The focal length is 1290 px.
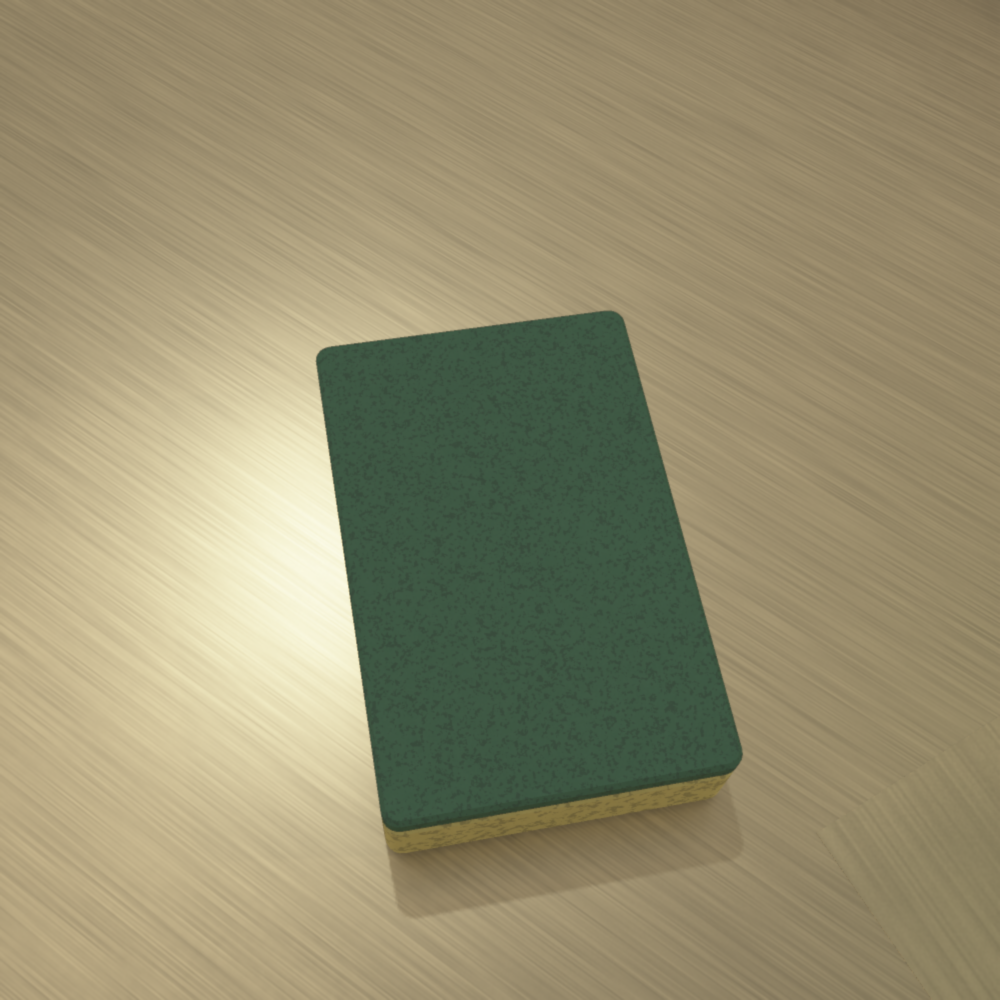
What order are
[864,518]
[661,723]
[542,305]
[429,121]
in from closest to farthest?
1. [661,723]
2. [864,518]
3. [542,305]
4. [429,121]

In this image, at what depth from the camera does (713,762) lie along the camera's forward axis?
259 mm

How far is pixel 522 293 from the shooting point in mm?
343

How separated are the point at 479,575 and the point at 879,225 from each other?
165 millimetres

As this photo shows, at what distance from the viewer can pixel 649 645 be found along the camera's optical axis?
270mm

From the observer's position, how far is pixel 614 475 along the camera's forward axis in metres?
0.29

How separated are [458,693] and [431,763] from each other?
1.5cm

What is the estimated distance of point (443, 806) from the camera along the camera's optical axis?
25.3 centimetres

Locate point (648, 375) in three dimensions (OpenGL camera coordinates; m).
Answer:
(0.038, 0.032, -0.332)

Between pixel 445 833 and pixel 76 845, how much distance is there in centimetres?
7.9

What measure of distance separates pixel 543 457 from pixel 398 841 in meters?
0.09

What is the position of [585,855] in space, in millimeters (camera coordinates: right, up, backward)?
(18, -76, -276)

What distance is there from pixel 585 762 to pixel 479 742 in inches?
0.85

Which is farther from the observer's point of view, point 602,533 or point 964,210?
point 964,210

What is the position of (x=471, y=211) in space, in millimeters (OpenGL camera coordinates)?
(-8, 79, -354)

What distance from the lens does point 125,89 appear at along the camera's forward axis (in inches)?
14.56

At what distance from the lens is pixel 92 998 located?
0.26m

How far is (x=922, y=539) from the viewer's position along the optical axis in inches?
12.36

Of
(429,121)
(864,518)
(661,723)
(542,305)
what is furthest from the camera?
(429,121)

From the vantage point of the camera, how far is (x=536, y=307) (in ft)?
1.12

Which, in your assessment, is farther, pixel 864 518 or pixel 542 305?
pixel 542 305

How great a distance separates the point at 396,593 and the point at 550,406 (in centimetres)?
5.8
